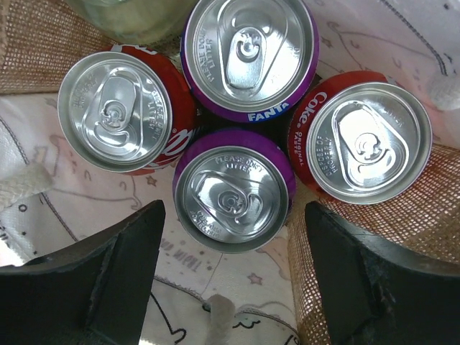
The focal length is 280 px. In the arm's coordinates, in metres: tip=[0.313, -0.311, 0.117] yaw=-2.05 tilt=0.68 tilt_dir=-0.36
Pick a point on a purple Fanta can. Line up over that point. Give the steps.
Purple Fanta can: pixel (231, 196)
Where the gripper would land: (235, 208)
Offset right in the image: about 0.000 m
Offset up in the image: about 0.011 m
Image right, in the arm's axes = (cos(yaw), sin(yaw)) = (cos(-2.05), sin(-2.05)) = (-0.461, -0.887)
Image up, in the arm's axes = (-sin(yaw), cos(yaw)) = (0.887, -0.461)
Move = offset right * image right + offset up * image up = 0.000 * (-0.461, -0.887) + 0.011 * (0.887, -0.461) = (0.010, -0.005) m
New position = tip + move = (0.313, -0.311) + (0.010, -0.005) = (0.323, -0.316) m
Length of the move = sqrt(0.010^2 + (-0.005)^2) = 0.011 m
Lined up already (within 0.02 m)? 0.011 < 0.02, so yes
